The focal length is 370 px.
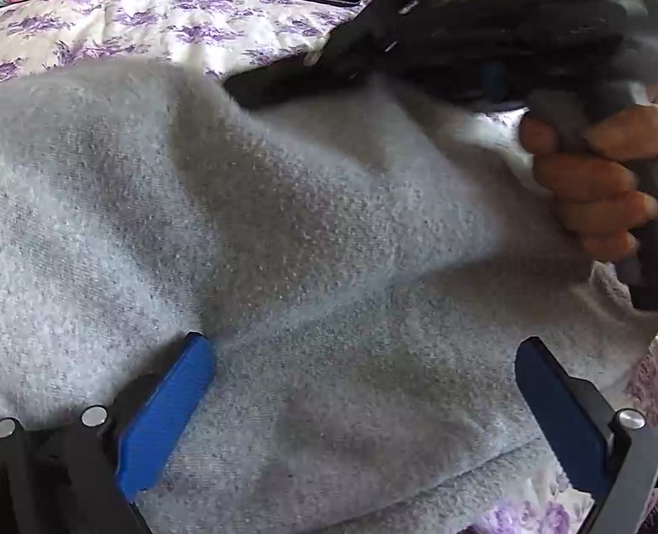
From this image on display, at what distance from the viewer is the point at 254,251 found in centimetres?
10.5

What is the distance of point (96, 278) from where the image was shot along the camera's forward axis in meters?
0.090

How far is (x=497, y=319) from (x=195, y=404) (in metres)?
0.110

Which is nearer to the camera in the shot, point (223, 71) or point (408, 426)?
point (408, 426)

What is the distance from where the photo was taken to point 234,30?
0.267m

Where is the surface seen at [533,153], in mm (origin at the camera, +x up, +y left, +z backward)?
(45, -81, -126)

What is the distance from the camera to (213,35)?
0.250 m

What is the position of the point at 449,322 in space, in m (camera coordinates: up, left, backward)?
(-0.021, -0.044, -0.129)

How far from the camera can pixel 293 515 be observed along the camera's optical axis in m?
0.082

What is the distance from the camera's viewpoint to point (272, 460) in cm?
9.3

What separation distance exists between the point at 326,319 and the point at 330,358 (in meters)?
0.013

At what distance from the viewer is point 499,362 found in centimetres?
12.0

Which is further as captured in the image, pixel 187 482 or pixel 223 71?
pixel 223 71

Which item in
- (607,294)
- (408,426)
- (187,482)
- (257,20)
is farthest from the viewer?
(257,20)

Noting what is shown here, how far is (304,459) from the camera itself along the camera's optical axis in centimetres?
9.5

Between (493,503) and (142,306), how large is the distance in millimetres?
125

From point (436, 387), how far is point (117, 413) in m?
0.094

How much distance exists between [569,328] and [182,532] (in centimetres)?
16.2

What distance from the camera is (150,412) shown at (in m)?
0.073

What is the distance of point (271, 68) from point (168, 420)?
11.6cm

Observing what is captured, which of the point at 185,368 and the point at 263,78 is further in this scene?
the point at 263,78

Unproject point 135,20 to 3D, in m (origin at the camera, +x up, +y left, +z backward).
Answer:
(0.210, 0.178, -0.238)

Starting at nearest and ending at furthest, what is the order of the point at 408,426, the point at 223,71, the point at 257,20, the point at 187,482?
the point at 187,482 → the point at 408,426 → the point at 223,71 → the point at 257,20
